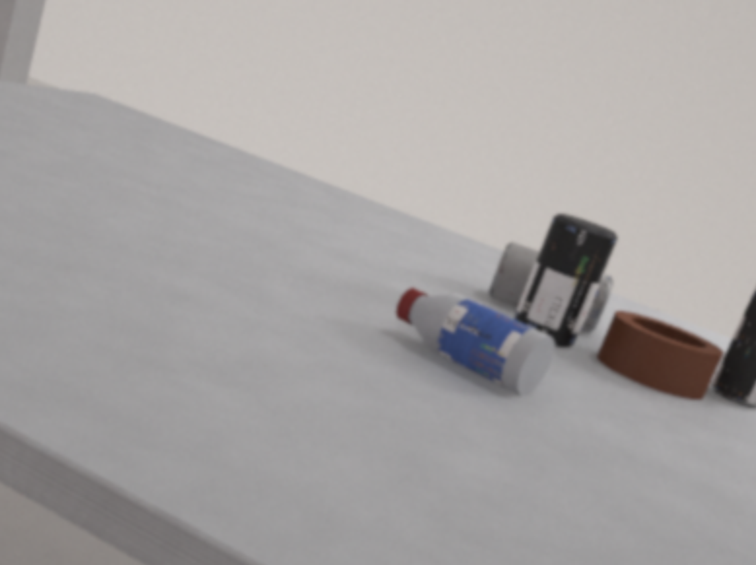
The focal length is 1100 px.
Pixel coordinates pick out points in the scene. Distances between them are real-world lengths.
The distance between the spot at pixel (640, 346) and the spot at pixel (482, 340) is 252mm.
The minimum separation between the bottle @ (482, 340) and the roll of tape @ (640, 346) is 198mm.
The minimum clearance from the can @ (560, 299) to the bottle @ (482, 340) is 176mm.
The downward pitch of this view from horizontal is 11 deg.
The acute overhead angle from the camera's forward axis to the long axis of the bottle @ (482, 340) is 59 deg.
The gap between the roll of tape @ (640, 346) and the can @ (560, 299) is 25mm.
